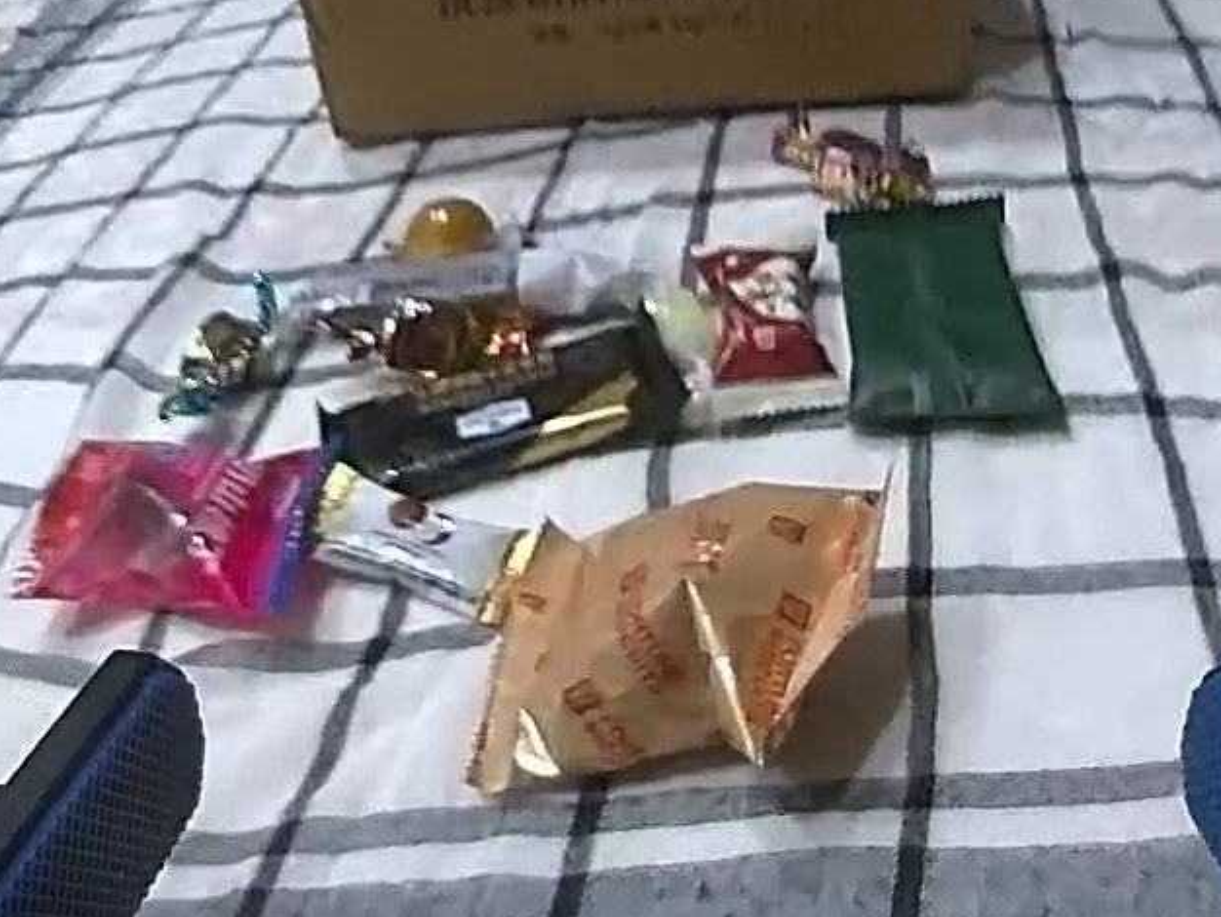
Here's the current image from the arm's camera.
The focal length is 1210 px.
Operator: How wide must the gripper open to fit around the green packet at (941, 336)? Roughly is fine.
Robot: Roughly 5 centimetres.
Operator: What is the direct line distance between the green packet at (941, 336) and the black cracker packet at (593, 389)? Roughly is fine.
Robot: Roughly 9 centimetres.
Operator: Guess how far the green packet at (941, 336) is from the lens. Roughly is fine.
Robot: Roughly 30 centimetres.
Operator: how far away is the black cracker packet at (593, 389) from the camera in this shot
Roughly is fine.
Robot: Roughly 30 centimetres.
